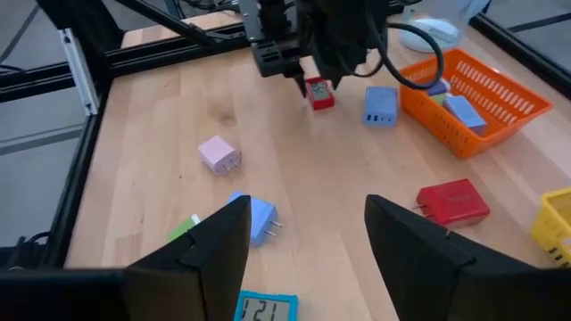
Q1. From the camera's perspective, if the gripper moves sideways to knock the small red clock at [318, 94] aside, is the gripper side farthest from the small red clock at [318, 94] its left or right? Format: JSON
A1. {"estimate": "left"}

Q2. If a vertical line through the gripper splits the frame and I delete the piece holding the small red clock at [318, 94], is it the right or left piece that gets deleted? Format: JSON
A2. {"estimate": "right"}

